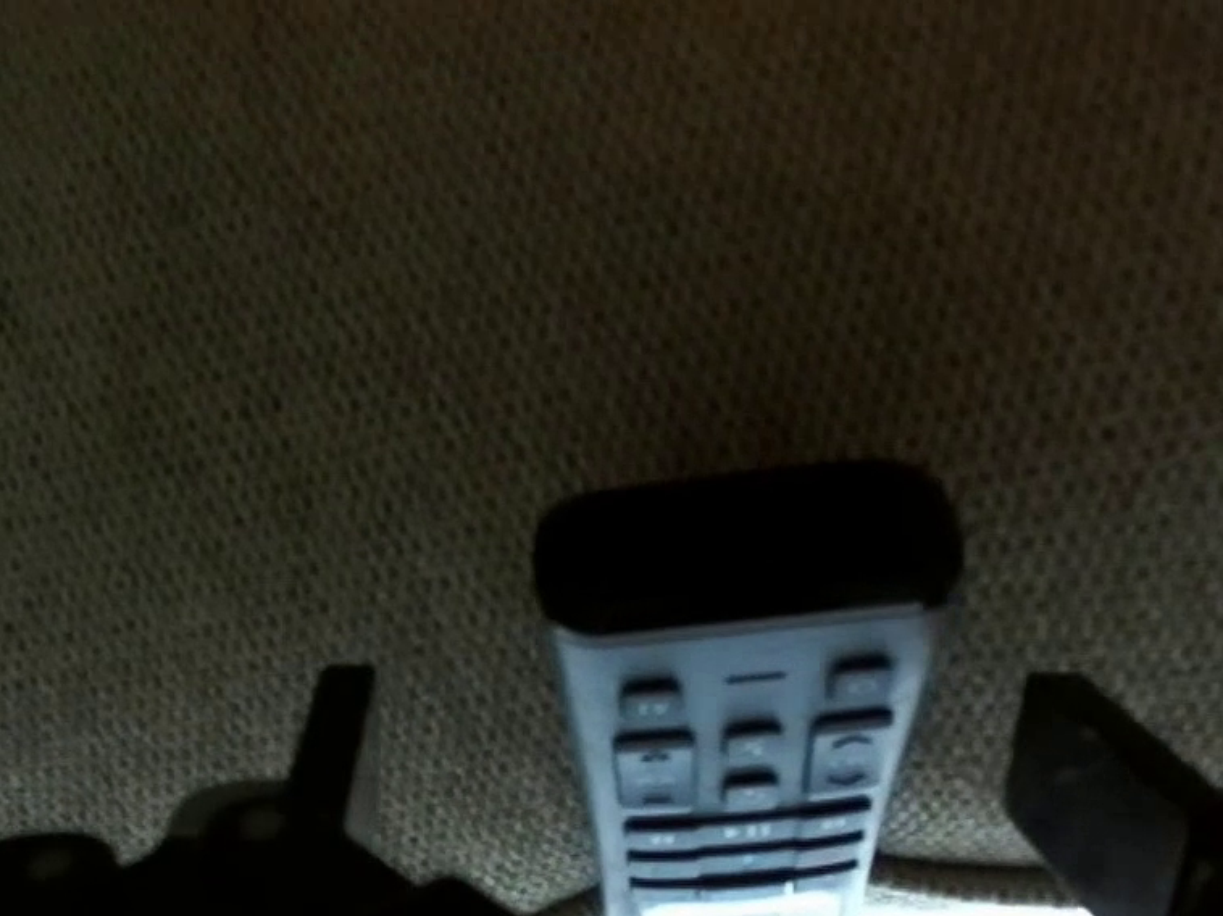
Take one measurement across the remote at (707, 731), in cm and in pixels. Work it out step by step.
True size ≈ 4.5 cm
Edges: (574, 747), (917, 707)
Size in pixels = √((917 − 574)² + (747 − 707)²) = 345 px
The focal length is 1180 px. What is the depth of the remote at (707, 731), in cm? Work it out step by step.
Distance from the camera = focal length × true size / size in pixels = 1180 × 4.5 / 345 = 15.4 cm
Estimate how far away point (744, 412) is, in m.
0.18
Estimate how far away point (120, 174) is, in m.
0.21
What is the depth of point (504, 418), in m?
0.19
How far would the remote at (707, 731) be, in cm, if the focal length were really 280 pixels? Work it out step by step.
Distance from the camera = focal length × true size / size in pixels = 280 × 4.5 / 345 = 3.7 cm
